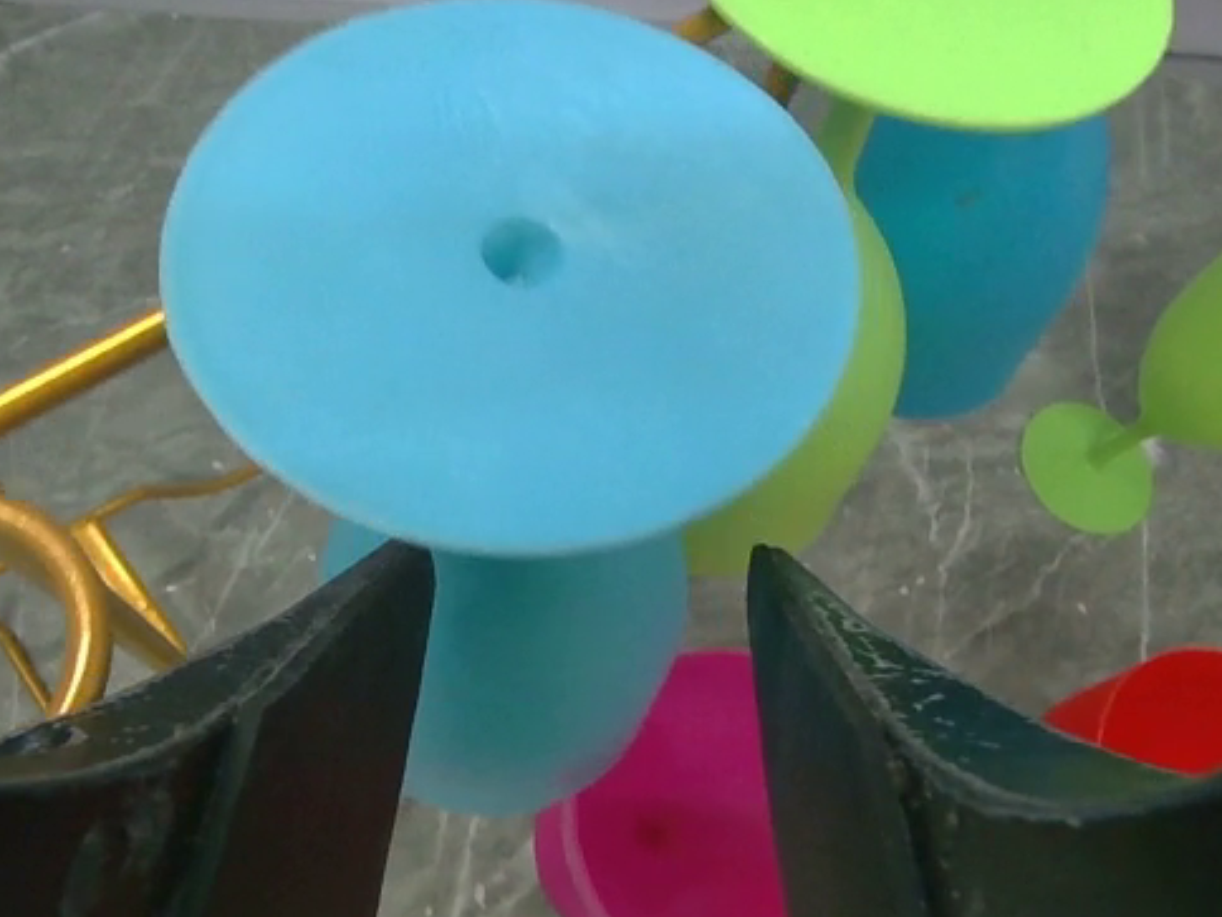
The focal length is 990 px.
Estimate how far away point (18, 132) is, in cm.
48.7
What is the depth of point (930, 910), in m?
0.07
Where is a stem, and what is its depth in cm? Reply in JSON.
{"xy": [847, 125], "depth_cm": 17.5}
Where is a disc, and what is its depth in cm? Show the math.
Position in the image: (511, 263)
Edges: (162, 276), (854, 276)
Size in pixels = 854 - 162 = 692 px
True size ≈ 7.2 cm
Distance = focal length · true size / size in pixels = 990 · 7.2 / 692 = 10.3 cm
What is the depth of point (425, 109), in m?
0.11
